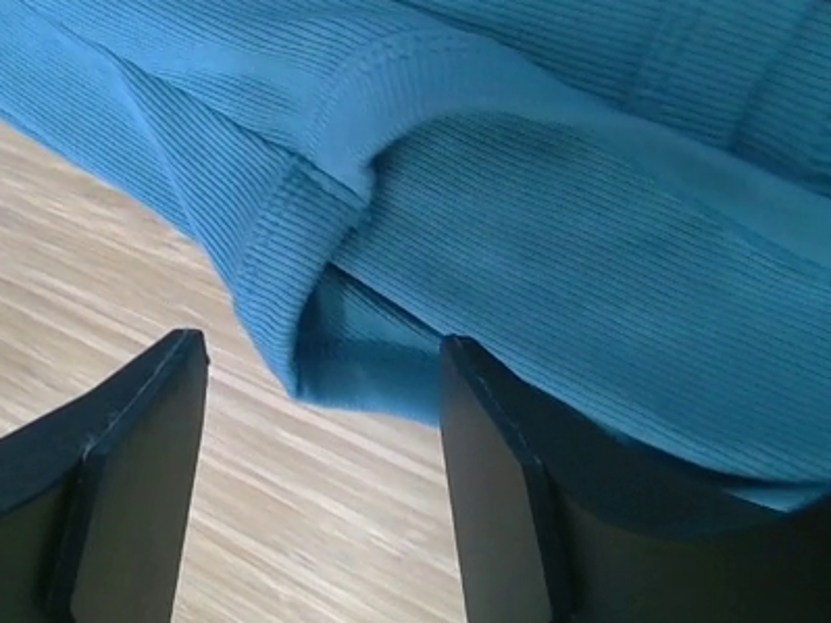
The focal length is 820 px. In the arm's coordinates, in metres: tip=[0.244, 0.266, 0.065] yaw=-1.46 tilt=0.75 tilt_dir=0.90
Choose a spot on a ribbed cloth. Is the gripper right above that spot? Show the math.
Ribbed cloth: at (461, 40)
Where the gripper would land: (428, 272)
Gap right in the image ≈ 0.008 m
Gap up in the image ≈ 0.052 m
Image right, in the arm's axes = (cos(yaw), sin(yaw)) = (cos(-1.46), sin(-1.46)) = (0.111, -0.994)
Image up, in the arm's axes = (-sin(yaw), cos(yaw)) = (0.994, 0.111)
Move = gap right · image right + gap up · image up = 0.008 · (0.111, -0.994) + 0.052 · (0.994, 0.111) = (0.053, -0.002) m
New position = tip + move = (0.244, 0.266) + (0.053, -0.002) = (0.297, 0.264) m
Length of the move = √(0.053² + (-0.002)²) = 0.053 m
Lined up (within 0.02 m)? 0.053 ≥ 0.02, so no
